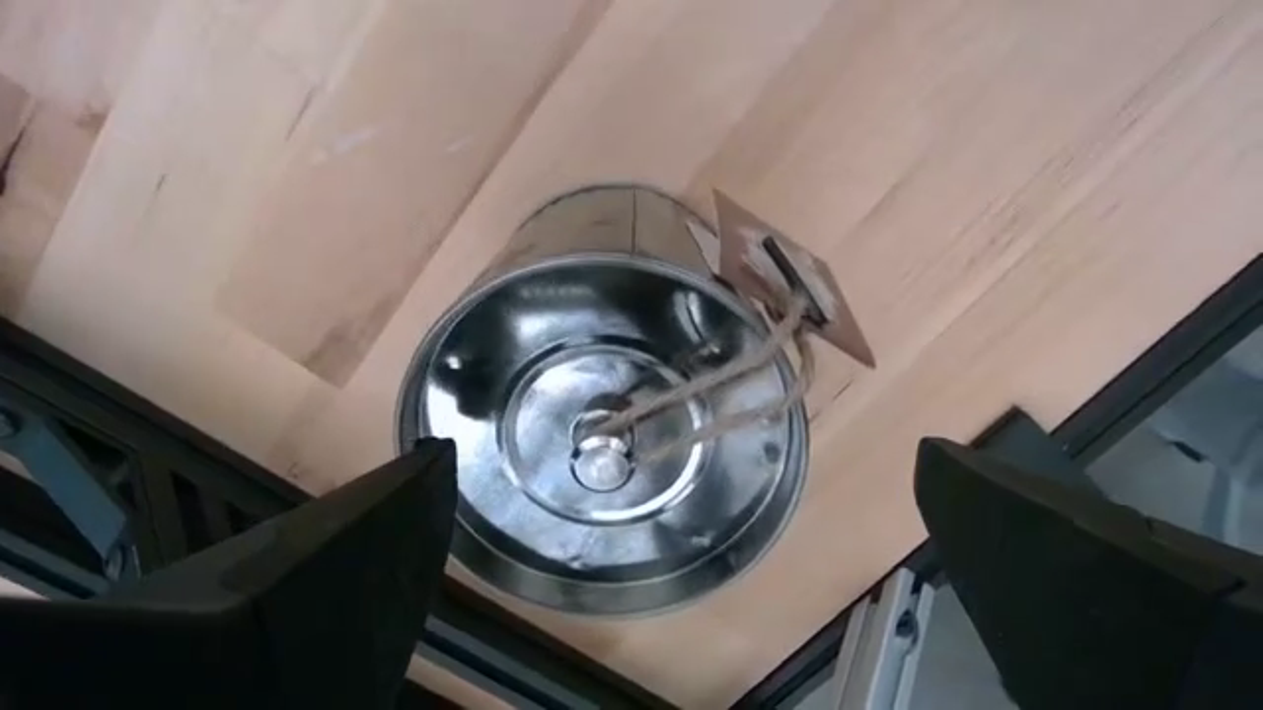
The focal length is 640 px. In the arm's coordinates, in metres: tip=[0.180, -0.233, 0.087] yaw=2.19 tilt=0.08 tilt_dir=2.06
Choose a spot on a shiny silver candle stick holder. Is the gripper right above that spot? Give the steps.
Shiny silver candle stick holder: pixel (600, 395)
Where the gripper would land: (683, 431)
Gap right in the picture ≈ -0.015 m
Gap up in the picture ≈ 0.008 m
Picture right, in the arm's axes = (cos(yaw), sin(yaw)) = (cos(2.19), sin(2.19)) = (-0.580, 0.814)
Picture up, in the arm's axes = (-sin(yaw), cos(yaw)) = (-0.814, -0.580)
Move = gap right · picture right + gap up · picture up = -0.015 · (-0.580, 0.814) + 0.008 · (-0.814, -0.580) = (0.002, -0.017) m
Target = tip + move = (0.180, -0.233) + (0.002, -0.017) = (0.182, -0.250) m
Distance to move = √(0.002² + (-0.017)²) = 0.017 m
Lined up (within 0.02 m)? 0.017 < 0.02, so yes
